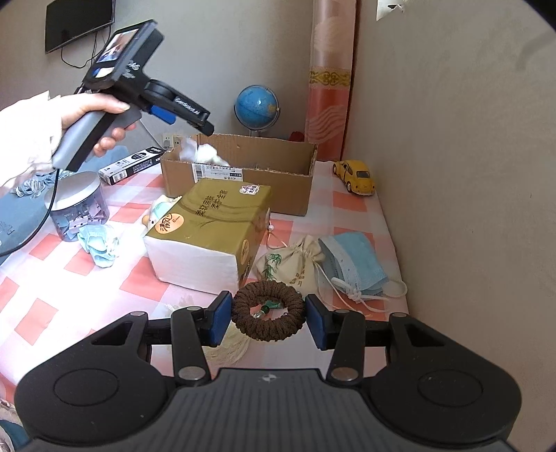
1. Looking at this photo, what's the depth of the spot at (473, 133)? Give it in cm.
15.4 centimeters.
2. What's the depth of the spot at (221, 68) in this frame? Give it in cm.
110.9 centimeters.
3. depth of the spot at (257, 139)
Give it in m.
0.437 meters.
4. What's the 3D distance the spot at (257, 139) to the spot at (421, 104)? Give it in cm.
28.2 centimeters.
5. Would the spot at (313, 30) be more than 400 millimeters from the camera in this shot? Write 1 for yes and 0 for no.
1
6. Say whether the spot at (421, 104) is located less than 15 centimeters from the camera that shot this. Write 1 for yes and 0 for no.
0
